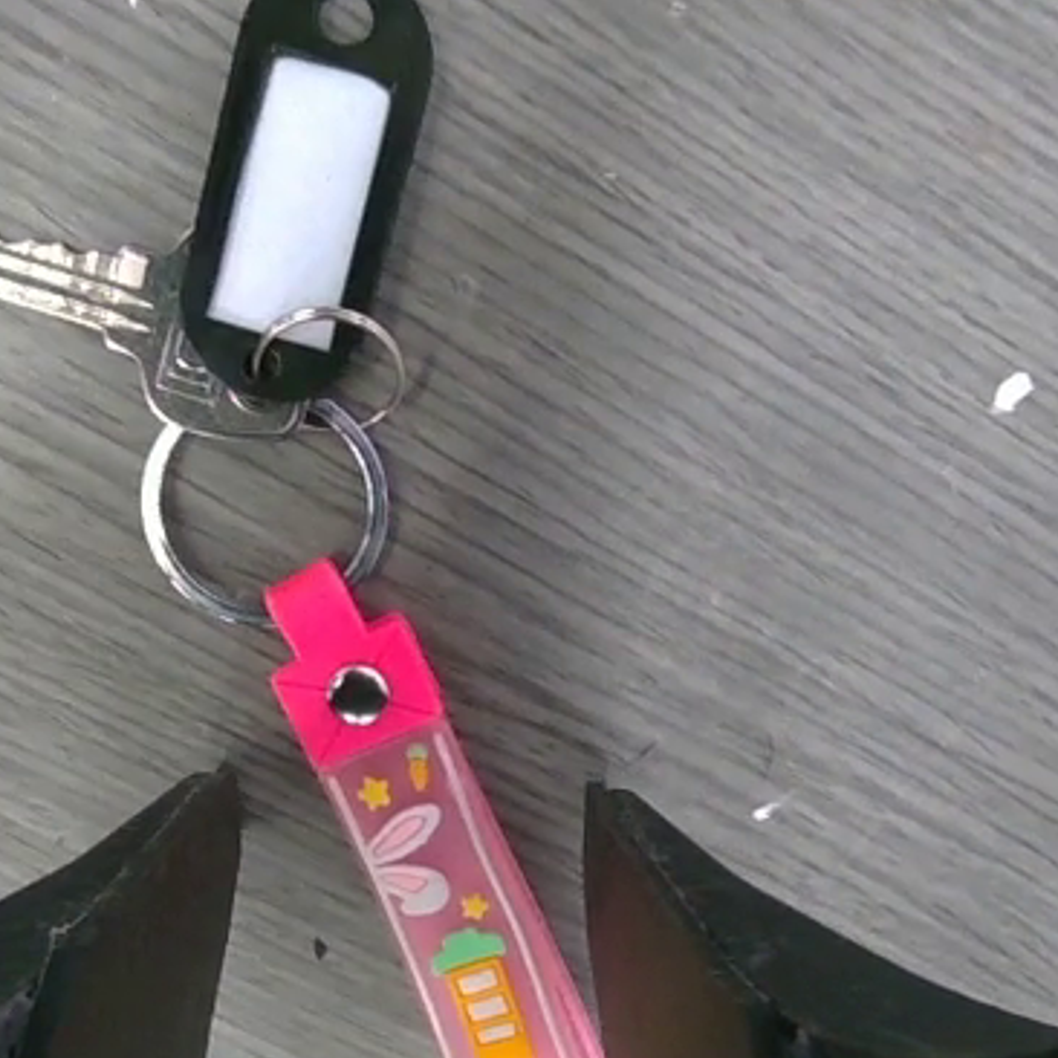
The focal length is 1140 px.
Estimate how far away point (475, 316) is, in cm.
13.5
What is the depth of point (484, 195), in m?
0.13
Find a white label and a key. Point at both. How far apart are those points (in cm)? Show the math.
White label: at (310, 166), depth ≈ 12.6 cm
Key: at (111, 290), depth ≈ 13.3 cm
Difference across the image ≈ 2.7 cm
Depth difference = 13.3 - 12.6 = 0.7 cm
Distance = √(difference across the image² + depth difference²) = √(2.7² + 0.7²) = 2.8 cm
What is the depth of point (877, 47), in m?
0.13
